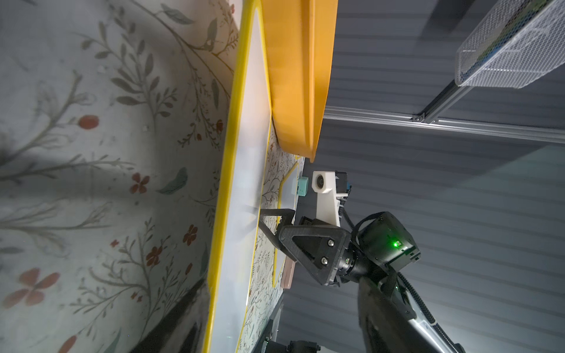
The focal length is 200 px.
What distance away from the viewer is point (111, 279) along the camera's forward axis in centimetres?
10.7

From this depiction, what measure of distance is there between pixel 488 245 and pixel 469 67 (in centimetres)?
63.7

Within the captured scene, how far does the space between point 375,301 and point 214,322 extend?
0.094 meters

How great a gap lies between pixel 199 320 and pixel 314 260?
16.6 centimetres

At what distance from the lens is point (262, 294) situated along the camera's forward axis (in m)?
0.459

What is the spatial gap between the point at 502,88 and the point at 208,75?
0.823 meters

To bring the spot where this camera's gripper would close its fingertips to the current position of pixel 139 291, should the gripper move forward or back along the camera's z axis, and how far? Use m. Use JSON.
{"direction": "forward", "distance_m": 0.031}

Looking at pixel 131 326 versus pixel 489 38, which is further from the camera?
pixel 489 38

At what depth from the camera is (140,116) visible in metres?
0.109

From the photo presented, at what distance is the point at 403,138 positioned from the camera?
80.4 centimetres

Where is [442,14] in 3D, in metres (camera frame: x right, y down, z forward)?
(0.340, -0.322, 0.420)

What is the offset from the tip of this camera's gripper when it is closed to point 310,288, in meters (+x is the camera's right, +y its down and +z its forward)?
(0.114, 0.371, 0.700)

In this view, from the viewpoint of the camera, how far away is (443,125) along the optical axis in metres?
0.765

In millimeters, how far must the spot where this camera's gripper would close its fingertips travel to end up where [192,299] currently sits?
40

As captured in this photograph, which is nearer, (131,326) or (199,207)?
(131,326)

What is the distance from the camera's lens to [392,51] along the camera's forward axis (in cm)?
53.2

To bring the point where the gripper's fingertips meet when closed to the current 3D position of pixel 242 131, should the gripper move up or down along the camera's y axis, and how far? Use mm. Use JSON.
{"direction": "up", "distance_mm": 77}

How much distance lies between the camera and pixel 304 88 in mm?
233

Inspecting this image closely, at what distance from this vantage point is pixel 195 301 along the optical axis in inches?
3.14

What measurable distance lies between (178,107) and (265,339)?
0.575 meters

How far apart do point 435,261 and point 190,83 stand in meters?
0.925

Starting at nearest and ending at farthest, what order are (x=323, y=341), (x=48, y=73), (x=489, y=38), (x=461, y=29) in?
(x=48, y=73) < (x=489, y=38) < (x=461, y=29) < (x=323, y=341)

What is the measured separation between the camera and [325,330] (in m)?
0.766

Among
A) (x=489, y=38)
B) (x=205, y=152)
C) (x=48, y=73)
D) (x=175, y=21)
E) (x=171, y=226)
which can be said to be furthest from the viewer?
(x=489, y=38)

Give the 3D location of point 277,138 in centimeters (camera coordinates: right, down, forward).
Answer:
(-0.9, -6.7, 37.4)

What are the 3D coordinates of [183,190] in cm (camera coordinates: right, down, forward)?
(-7.5, 1.0, 15.1)
